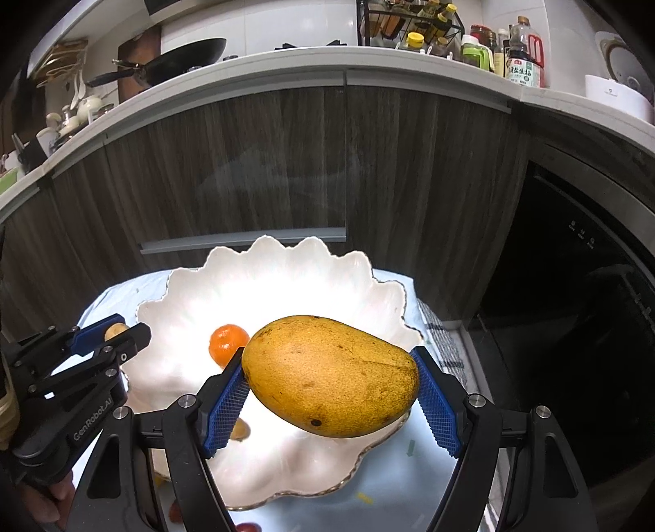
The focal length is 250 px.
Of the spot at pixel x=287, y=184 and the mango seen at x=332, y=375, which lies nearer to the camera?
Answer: the mango seen at x=332, y=375
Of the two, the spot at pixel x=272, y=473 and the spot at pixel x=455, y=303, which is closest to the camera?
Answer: the spot at pixel x=272, y=473
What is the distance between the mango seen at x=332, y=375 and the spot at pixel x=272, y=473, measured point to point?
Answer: 14 centimeters
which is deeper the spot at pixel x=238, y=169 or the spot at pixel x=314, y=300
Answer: the spot at pixel x=238, y=169
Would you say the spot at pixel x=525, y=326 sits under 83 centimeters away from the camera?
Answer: yes
